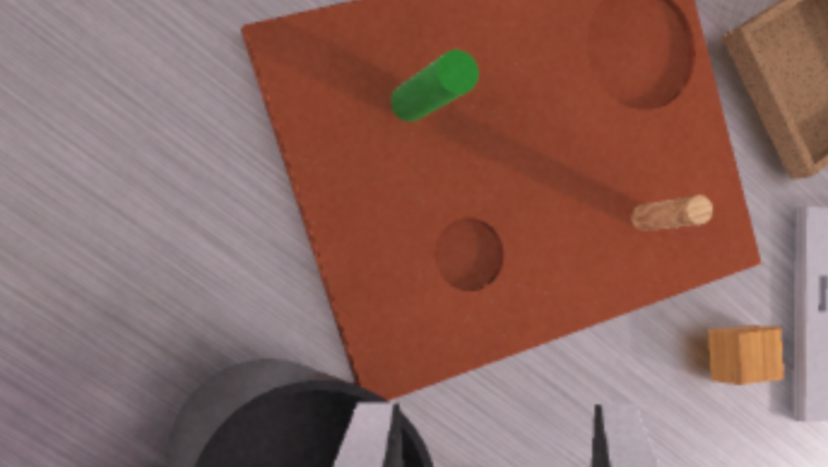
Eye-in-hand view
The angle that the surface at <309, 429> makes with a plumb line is 90°.
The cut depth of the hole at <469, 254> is 0.5 cm.
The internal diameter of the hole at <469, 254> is 3.0 cm.
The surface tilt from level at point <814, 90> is 0°.
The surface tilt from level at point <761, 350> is 0°.
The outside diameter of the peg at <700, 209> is 1.1 cm.
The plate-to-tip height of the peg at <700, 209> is 4.5 cm.
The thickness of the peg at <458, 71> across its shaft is 1.5 cm.
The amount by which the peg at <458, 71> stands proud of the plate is 6.1 cm.
